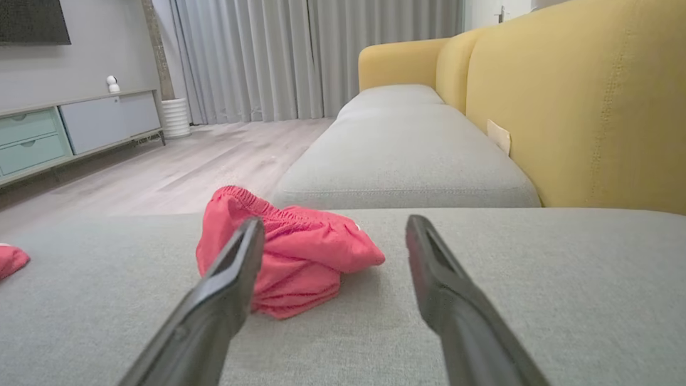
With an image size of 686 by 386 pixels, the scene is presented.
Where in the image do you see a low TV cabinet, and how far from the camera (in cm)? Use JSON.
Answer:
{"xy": [16, 137], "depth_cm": 183.2}

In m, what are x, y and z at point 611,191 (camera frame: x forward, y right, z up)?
(0.582, 0.441, 0.003)

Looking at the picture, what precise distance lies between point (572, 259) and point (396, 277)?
0.585 feet

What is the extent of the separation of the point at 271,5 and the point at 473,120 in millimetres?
3010

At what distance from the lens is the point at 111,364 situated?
0.262 m

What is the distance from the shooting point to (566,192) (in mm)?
645

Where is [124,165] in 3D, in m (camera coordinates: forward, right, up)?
(2.510, -1.606, 0.202)

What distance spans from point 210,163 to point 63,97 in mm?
1299

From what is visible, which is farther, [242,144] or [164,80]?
[164,80]

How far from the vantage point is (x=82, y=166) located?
2.593 meters

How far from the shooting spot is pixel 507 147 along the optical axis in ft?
3.137

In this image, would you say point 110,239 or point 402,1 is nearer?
point 110,239

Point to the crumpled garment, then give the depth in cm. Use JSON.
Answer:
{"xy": [300, 257], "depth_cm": 28.6}

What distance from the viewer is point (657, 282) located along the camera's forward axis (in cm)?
31.3

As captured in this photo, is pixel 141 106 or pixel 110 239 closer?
pixel 110 239

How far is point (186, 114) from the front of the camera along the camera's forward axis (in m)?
3.465

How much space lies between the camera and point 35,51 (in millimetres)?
2286

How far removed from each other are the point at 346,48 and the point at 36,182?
291.9 centimetres

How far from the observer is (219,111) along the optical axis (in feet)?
13.392
